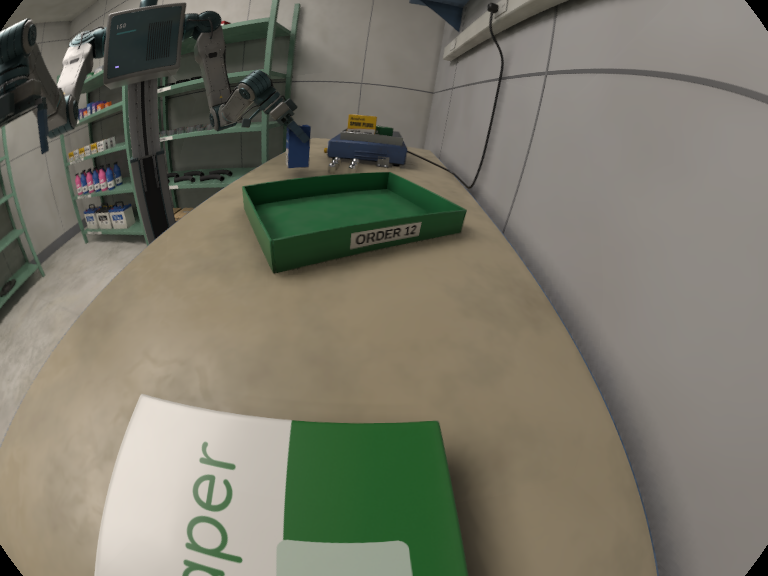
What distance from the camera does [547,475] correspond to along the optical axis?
0.562 ft

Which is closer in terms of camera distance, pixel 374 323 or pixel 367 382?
pixel 367 382

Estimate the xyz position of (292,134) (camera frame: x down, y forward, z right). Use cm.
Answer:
(-41.1, 64.0, -24.5)

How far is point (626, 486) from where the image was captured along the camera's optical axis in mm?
147

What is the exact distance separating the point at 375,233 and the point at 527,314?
0.248 metres

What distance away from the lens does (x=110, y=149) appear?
124.5cm

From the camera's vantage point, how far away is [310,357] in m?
0.252

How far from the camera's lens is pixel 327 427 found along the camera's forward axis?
0.493 ft

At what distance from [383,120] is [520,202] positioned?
158.1 centimetres

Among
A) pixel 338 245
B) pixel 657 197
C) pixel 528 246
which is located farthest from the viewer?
pixel 528 246

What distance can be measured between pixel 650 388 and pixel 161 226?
1.575 metres

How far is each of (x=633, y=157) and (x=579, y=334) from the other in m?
0.260

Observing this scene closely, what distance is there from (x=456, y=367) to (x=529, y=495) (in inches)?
5.68

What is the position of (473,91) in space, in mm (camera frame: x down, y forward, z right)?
(-735, 824, 335)

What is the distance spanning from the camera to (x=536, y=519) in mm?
140

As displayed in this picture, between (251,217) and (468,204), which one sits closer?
(251,217)

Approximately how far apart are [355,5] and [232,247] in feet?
6.591

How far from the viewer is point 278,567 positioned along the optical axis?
7.9 cm

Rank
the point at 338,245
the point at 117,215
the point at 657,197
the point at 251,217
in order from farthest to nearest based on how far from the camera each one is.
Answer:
the point at 117,215 → the point at 251,217 → the point at 338,245 → the point at 657,197

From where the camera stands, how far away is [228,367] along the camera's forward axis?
0.225 meters

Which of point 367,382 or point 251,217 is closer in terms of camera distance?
point 367,382

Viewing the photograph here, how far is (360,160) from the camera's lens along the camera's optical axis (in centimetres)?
96.2

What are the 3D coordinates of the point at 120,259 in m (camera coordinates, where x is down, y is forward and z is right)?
(-0.245, 1.621, -2.263)
